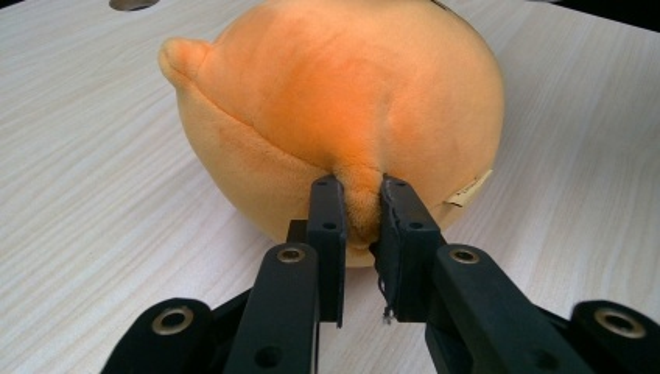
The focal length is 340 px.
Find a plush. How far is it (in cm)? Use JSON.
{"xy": [344, 89], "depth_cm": 9.4}
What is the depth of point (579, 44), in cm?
29.5
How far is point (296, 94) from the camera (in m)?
0.093
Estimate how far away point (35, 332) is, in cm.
14.9
